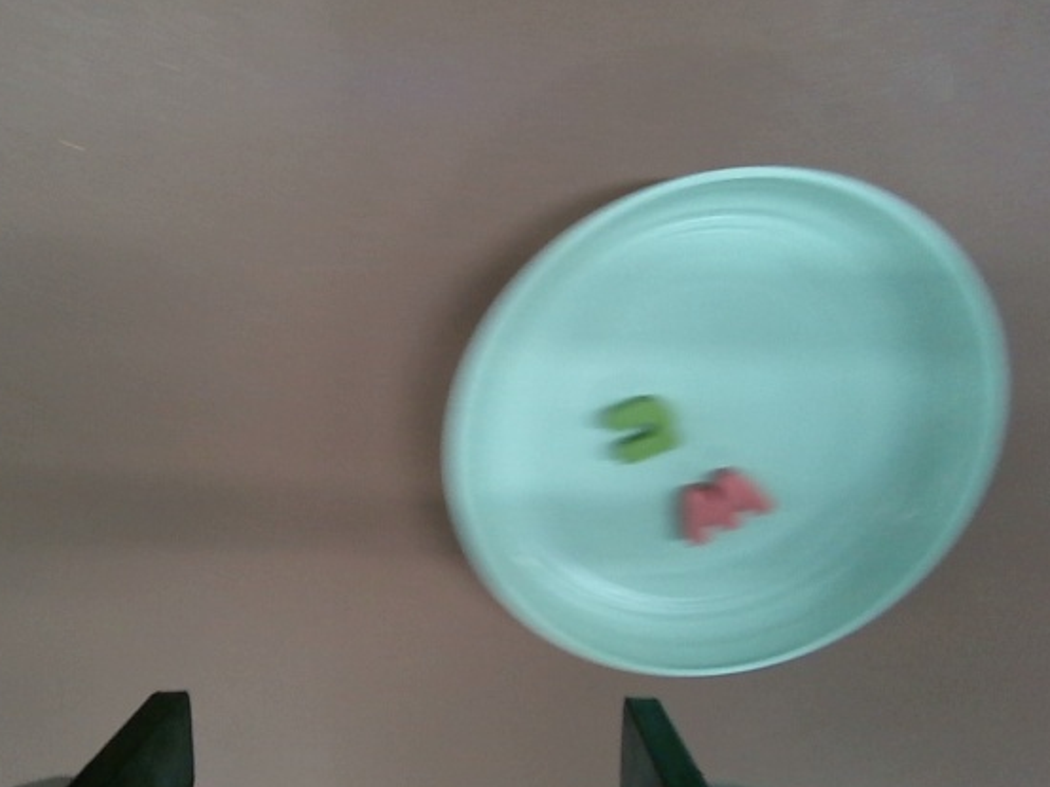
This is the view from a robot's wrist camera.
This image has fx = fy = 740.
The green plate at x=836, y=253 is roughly 20.1 cm across.
